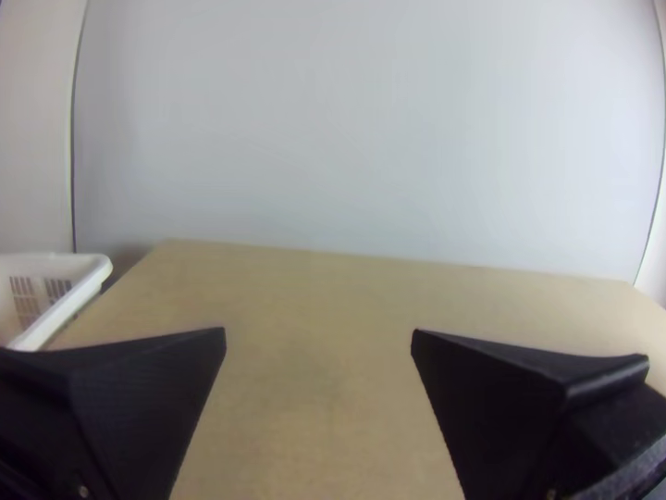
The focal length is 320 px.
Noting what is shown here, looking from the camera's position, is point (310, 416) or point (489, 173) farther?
point (489, 173)

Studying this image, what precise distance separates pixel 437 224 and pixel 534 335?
386 millimetres

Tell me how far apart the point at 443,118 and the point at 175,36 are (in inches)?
23.26

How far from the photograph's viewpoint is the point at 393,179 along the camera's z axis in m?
0.646

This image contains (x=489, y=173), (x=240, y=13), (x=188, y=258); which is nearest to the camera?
(x=188, y=258)

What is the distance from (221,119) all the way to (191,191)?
0.165 metres

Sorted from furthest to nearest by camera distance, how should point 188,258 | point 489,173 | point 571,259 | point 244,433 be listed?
point 571,259
point 489,173
point 188,258
point 244,433

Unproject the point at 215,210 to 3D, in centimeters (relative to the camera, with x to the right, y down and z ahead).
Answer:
(-25.0, -8.5, 64.4)

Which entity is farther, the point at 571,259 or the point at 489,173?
the point at 571,259

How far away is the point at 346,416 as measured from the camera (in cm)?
21.7

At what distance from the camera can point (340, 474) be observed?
0.168 meters

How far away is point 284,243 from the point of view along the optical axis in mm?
682

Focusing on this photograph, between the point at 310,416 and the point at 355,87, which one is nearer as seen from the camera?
the point at 310,416

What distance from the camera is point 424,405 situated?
234 millimetres

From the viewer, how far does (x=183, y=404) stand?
2.66 inches

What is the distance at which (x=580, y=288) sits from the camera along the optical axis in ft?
1.696

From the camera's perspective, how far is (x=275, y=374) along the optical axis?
0.819ft

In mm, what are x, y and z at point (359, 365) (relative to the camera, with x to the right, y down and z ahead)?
(24, 103, 274)

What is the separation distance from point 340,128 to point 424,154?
182 mm

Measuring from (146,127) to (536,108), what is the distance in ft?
2.915

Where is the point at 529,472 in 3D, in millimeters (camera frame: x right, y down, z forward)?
(39, 42, 41)

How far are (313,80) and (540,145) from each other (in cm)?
55.5

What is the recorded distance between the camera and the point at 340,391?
0.794 feet
